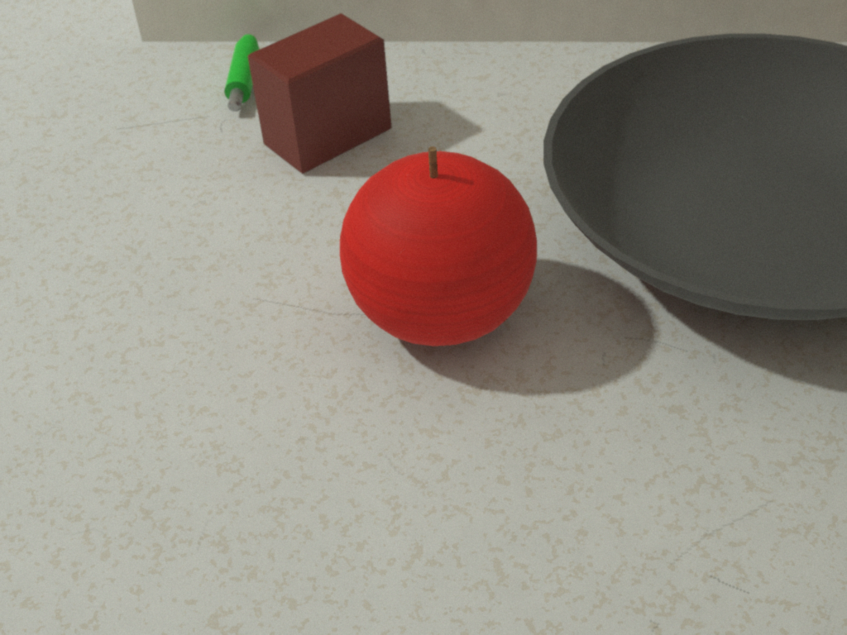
Input: hey which is further back, the surface at column 330, row 77 or the surface at column 6, row 13
Output: The surface at column 6, row 13
Input: hey which is further back, the surface at column 298, row 7 or the surface at column 752, row 202
Output: The surface at column 298, row 7
Input: hey which is further back, the block at column 321, row 92 or the surface at column 97, row 477
Output: The block at column 321, row 92
Input: hey which is further back, the plug at column 240, row 73 or the surface at column 1, row 341
Output: The plug at column 240, row 73
Input: I'd like the distance from the camera to the surface at column 390, row 57.
Output: ~51.7 centimetres
Input: Estimate the distance that separates the surface at column 97, row 477 and the plug at column 240, row 73.
Output: ~20.7 centimetres
